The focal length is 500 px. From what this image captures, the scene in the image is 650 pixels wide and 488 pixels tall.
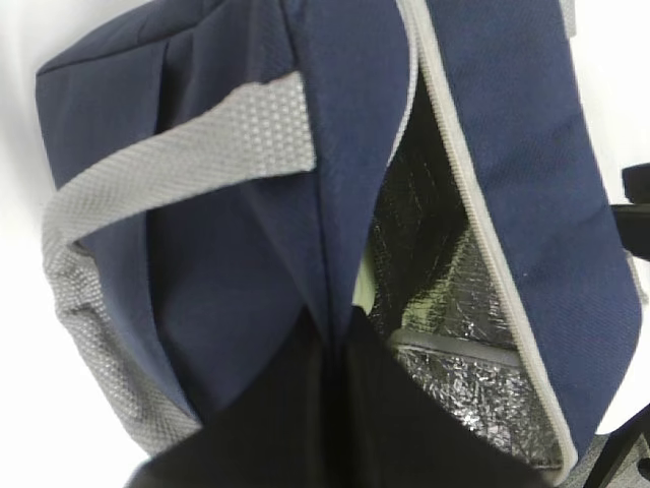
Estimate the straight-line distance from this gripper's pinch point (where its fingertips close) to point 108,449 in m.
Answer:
0.243

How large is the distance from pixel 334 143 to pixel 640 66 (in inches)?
19.09

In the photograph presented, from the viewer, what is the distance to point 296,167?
10.2 centimetres

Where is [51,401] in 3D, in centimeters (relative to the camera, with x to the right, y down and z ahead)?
(-15.6, 9.9, 28.8)

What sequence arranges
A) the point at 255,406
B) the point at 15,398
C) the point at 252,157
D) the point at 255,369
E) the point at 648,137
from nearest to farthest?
the point at 255,406, the point at 252,157, the point at 255,369, the point at 15,398, the point at 648,137

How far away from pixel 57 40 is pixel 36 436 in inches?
8.87

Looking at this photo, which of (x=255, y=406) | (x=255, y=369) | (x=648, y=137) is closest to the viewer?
(x=255, y=406)

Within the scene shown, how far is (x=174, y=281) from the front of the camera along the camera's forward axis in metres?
0.151

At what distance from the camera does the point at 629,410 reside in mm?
458

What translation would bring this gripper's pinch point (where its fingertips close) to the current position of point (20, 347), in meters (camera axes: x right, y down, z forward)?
(-0.173, 0.032, 0.162)

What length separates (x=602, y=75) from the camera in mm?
449

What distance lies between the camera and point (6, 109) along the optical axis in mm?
279

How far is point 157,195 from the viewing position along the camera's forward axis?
11.3 centimetres

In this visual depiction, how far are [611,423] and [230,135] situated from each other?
18.99 inches

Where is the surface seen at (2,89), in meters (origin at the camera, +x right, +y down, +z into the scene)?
(-0.178, -0.076, 0.278)

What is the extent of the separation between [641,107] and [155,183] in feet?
1.629

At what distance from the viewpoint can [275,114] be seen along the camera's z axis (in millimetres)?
99

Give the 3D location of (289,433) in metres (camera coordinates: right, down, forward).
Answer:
(-0.005, 0.027, 0.066)

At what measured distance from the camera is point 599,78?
448mm

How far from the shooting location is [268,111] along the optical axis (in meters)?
0.099

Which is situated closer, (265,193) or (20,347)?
(265,193)

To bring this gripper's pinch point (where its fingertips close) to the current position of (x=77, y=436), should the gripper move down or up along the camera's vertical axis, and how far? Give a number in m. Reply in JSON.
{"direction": "down", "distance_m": 0.086}

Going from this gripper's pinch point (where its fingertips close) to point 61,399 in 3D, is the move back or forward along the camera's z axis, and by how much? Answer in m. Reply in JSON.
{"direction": "forward", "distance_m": 0.170}

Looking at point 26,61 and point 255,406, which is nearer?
point 255,406

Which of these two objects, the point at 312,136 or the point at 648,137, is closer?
the point at 312,136

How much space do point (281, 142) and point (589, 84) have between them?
0.433 metres

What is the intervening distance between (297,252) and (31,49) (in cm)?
26.0
